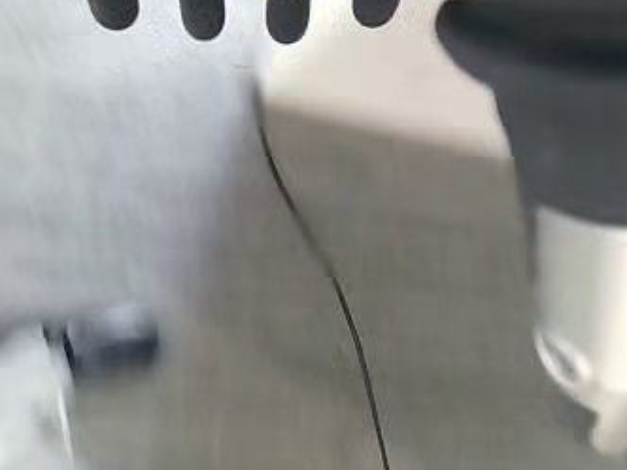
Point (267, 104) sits seven hundred twenty-three millimetres from the camera.
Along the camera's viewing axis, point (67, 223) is six hundred forty-six millimetres out.
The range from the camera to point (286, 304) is seven hundred thirty-four millimetres.
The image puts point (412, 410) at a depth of seven hundred ninety-five millimetres.
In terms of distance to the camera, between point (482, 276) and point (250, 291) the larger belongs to point (482, 276).
